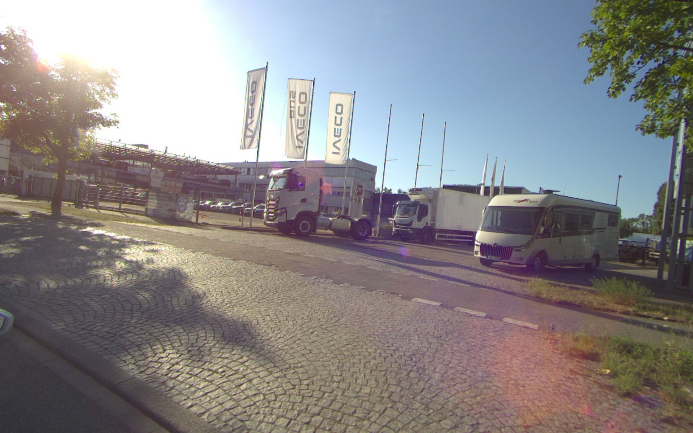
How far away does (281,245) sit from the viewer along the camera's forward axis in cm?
1287

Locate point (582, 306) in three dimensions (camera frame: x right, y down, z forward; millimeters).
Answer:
(4711, 1551, 7170)

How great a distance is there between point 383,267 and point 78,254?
285 inches

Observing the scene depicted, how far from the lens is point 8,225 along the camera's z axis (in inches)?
447

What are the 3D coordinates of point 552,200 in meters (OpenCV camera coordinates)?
(6.89, -0.82, 12.02)

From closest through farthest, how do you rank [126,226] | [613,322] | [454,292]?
[613,322], [454,292], [126,226]

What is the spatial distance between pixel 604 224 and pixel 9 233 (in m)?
20.3

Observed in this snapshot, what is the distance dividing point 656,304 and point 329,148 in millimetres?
18589

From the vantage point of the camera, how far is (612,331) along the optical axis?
5.41 meters

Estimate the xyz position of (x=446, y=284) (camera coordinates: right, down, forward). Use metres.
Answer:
(2.27, 1.30, 8.24)

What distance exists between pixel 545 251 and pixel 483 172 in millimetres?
23030

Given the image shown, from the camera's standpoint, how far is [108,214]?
2108 centimetres

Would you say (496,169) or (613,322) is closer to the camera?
(613,322)

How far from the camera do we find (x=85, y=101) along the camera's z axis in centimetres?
1995

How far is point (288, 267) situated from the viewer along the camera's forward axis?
8.37 m

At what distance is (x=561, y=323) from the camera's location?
5.72 metres

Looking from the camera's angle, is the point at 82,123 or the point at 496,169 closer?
the point at 82,123

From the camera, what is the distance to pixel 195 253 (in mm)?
9359

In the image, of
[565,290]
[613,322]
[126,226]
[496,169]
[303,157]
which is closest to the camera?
[613,322]

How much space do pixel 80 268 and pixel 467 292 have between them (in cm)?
743

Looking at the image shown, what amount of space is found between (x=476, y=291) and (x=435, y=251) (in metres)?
9.98

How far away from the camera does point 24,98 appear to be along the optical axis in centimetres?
1705

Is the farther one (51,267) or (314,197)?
(314,197)
